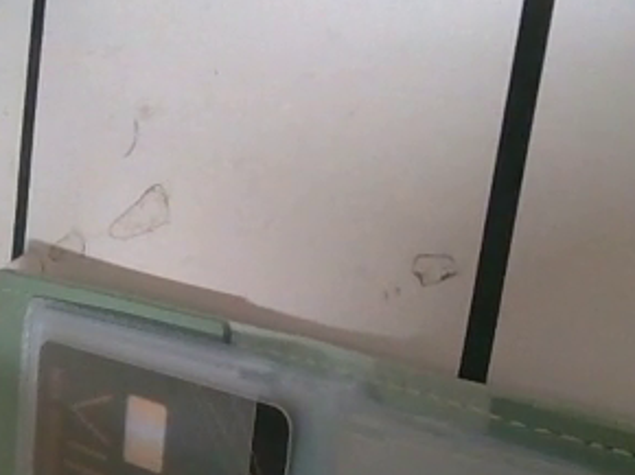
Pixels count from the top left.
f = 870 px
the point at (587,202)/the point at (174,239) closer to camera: The point at (587,202).
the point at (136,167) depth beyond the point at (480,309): 1.5 inches.
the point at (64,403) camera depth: 5.7 inches.
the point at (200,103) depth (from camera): 5.5 inches.
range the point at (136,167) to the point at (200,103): 0.7 inches.
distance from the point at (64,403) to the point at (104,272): 1.0 inches.
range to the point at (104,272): 6.0 inches.
